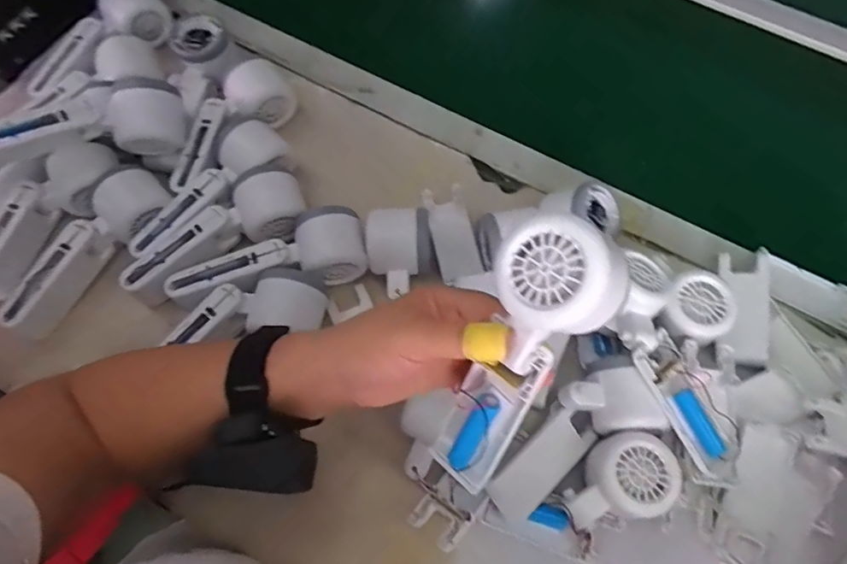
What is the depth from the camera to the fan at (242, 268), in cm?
47.5
